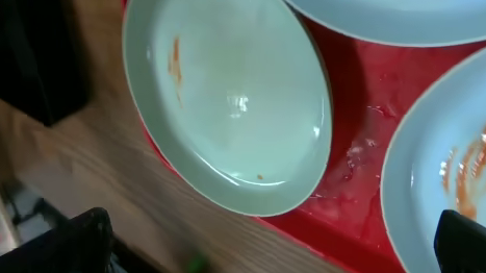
Looking down the gripper's axis, the fingertips are behind the plate at 227,79 by 15 cm.
The sideways correction needed to align the end effector with the plate at 227,79 is 3 cm left.
